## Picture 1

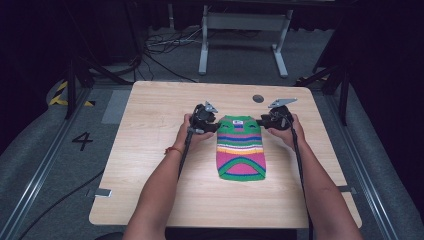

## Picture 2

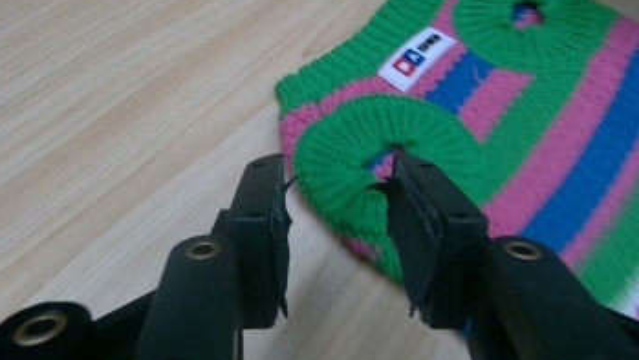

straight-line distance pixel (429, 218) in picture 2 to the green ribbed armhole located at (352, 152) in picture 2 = 7.5 cm.
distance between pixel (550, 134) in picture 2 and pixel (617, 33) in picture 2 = 6.9 cm.
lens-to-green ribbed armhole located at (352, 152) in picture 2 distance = 15.1 cm.
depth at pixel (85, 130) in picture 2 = 16.2 cm.
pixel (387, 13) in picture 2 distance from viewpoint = 19.5 cm.
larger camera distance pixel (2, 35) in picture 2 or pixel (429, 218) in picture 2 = Pixel (2, 35) in picture 2.
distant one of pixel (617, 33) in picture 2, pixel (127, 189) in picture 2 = Pixel (617, 33) in picture 2.
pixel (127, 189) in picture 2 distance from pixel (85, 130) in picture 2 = 3.7 cm.
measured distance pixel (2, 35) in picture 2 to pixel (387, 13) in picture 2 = 18.7 cm.
